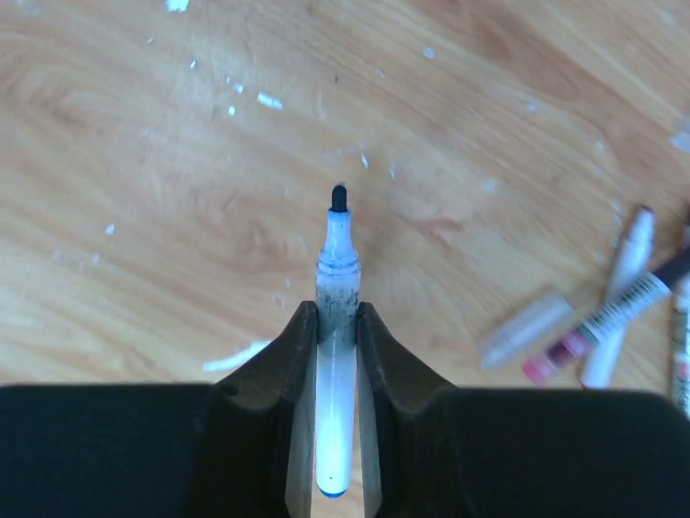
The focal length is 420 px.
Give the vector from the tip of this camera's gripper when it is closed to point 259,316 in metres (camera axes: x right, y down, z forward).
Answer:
(-0.028, 0.006, 0.025)

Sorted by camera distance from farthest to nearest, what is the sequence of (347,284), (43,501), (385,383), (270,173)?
(270,173) → (347,284) → (385,383) → (43,501)

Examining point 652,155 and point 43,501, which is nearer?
point 43,501

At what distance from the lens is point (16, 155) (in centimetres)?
14.8

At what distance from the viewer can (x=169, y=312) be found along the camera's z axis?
0.569 feet

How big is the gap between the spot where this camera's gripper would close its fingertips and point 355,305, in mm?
19

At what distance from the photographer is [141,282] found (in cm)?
16.8

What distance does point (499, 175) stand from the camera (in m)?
0.150

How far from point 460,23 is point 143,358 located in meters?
0.179

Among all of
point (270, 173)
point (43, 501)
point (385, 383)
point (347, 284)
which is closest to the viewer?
point (43, 501)

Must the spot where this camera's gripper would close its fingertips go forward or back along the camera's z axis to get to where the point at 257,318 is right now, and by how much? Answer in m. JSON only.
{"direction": "forward", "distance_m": 0.026}

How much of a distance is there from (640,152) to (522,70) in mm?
54

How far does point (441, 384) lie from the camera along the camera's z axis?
0.080m

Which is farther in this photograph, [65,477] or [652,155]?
[652,155]

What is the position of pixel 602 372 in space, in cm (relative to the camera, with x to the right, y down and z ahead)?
(11.0, 4.9, 17.6)

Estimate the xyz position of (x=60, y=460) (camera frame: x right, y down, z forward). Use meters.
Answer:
(-0.021, 0.015, 0.030)

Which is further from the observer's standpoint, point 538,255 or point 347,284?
point 538,255

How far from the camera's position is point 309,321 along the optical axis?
0.405 ft

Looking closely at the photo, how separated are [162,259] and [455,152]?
118 mm

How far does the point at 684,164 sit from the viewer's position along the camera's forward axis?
14.9cm

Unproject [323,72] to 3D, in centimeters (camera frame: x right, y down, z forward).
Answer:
(-0.6, -6.0, 13.7)

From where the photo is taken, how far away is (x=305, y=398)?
8.3 centimetres

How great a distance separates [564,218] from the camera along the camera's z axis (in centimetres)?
15.7

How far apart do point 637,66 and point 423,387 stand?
133 millimetres

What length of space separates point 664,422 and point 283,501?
0.187 feet

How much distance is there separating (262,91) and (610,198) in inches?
5.16

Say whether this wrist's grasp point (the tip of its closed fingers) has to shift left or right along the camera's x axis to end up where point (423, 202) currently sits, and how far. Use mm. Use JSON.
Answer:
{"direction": "right", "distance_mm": 36}
